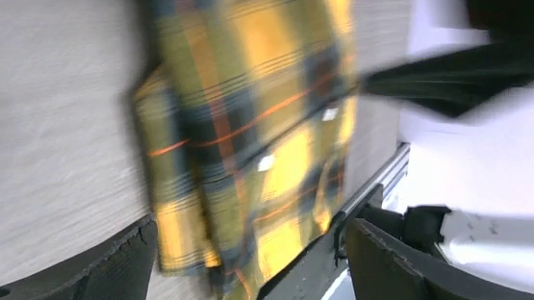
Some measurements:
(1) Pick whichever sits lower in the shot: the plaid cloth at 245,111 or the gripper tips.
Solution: the gripper tips
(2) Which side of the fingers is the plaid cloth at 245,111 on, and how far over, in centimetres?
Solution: left by 0.7
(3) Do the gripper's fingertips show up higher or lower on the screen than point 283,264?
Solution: higher
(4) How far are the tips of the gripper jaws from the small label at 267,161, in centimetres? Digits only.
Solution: 13.8
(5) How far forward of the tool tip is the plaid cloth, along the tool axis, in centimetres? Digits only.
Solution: 11.2
